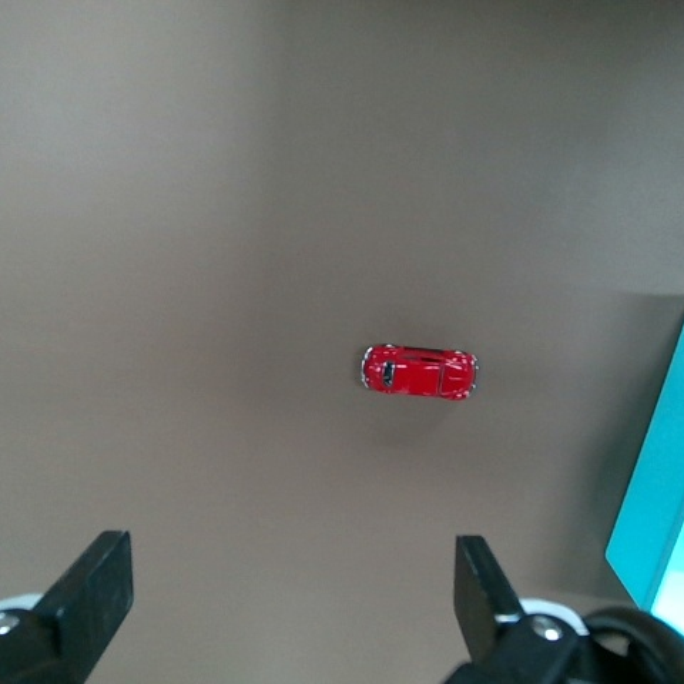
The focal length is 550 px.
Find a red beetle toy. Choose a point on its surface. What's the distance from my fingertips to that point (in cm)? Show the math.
Where the fingertips would meet: pixel (297, 545), depth: about 16.4 cm
Red beetle toy: pixel (418, 371), depth: about 51.7 cm
Ahead = object depth - fingertip depth = 51.7 - 16.4 = 35.3 cm
Right of the fingertips: about 9.0 cm
Down from the fingertips: about -3.5 cm
Straight-line distance = sqrt(ahead^2 + right^2 + down^2) = sqrt(35.3^2 + 9.0^2 + (-3.5)^2) = 36.6 cm
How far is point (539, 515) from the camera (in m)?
0.586
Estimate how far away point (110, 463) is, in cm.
55.9
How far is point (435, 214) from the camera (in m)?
0.518
